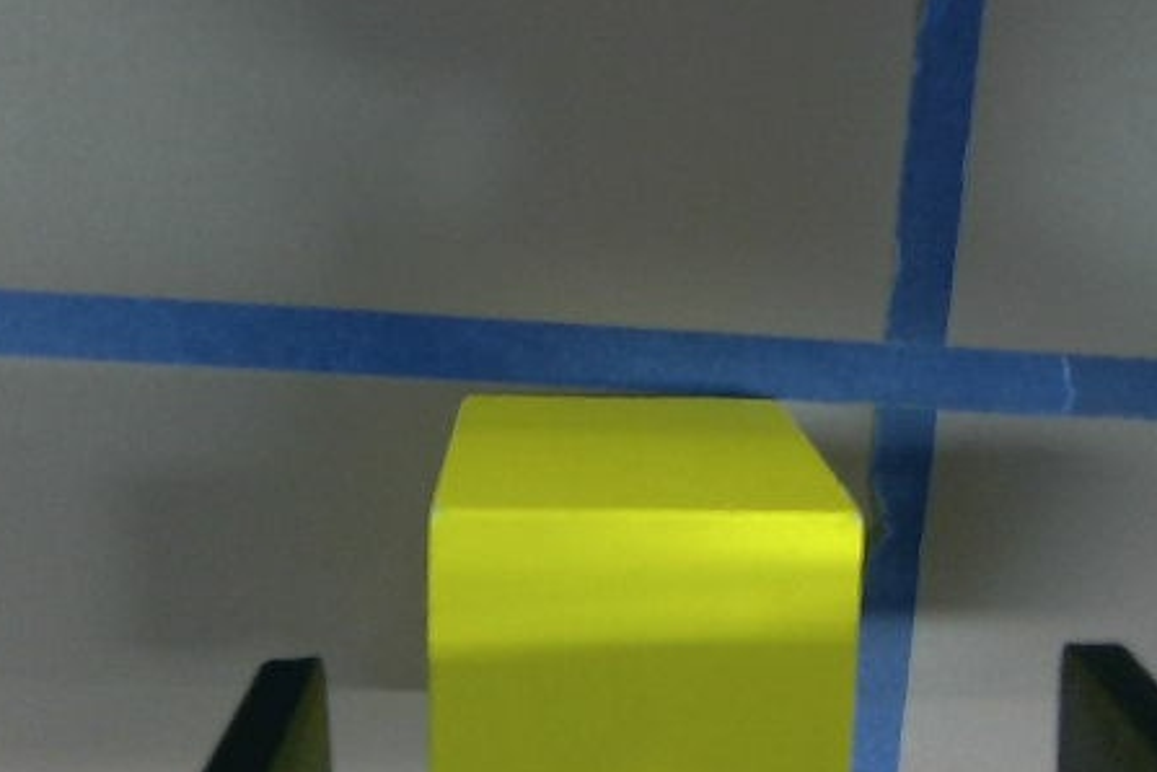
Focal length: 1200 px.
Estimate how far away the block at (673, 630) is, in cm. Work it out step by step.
Physical span ≈ 4.7 cm
Opposite edges: (430, 630), (858, 630)
Apparent span = 858 − 430 = 428 px
Distance from the camera = focal length × physical span ÷ apparent span = 1200 × 4.7 ÷ 428 = 13.2 cm
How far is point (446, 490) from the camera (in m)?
0.137
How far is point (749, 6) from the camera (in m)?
0.180
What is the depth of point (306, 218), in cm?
18.4
